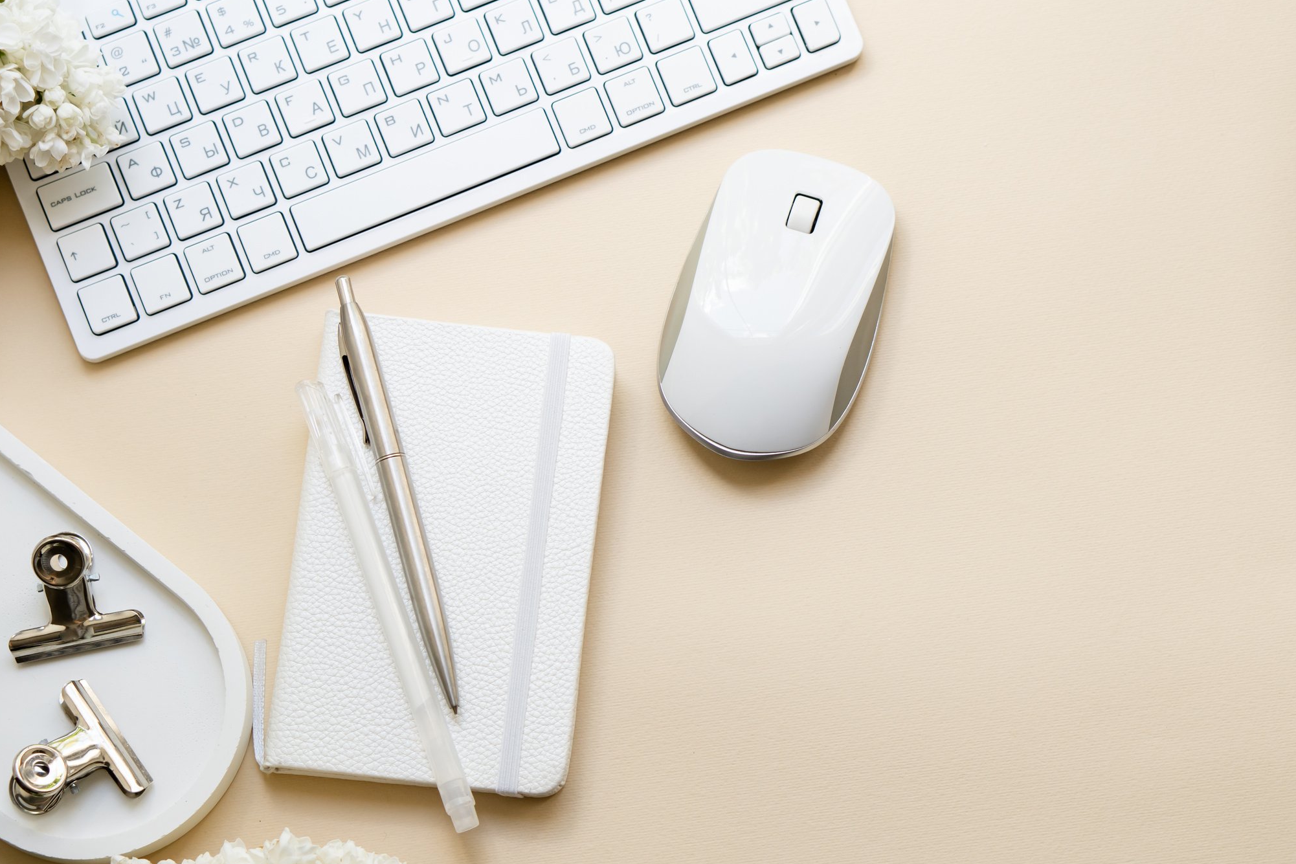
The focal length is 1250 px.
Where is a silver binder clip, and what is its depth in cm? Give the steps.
Position in the image: (76, 756)
Opposite edges: (10, 795), (118, 729)
Span in pixels = sqrt((118 - 10)**2 + (795 - 729)**2) = 127 px
Real span ~ 4.0 cm
Depth = focal length * real span / span in pixels = 1250 * 4.0 / 127 = 39.4 cm
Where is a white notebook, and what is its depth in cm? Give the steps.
Position in the image: (485, 560)
Opposite edges: (391, 780), (517, 334)
Span in pixels = sqrt((517 - 391)**2 + (780 - 334)**2) = 463 px
Real span ~ 14.8 cm
Depth = focal length * real span / span in pixels = 1250 * 14.8 / 463 = 40.0 cm
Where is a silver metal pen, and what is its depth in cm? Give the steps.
Position in the image: (394, 480)
Opposite edges: (340, 276), (454, 711)
Span in pixels = sqrt((454 - 340)**2 + (711 - 276)**2) = 450 px
Real span ~ 14.4 cm
Depth = focal length * real span / span in pixels = 1250 * 14.4 / 450 = 40.0 cm
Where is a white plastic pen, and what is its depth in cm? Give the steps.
Position in the image: (386, 604)
Opposite edges: (305, 380), (468, 830)
Span in pixels = sqrt((468 - 305)**2 + (830 - 380)**2) = 479 px
Real span ~ 15.2 cm
Depth = focal length * real span / span in pixels = 1250 * 15.2 / 479 = 39.7 cm
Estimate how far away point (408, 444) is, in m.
0.406
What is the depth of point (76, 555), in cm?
39.9
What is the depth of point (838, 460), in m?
0.413
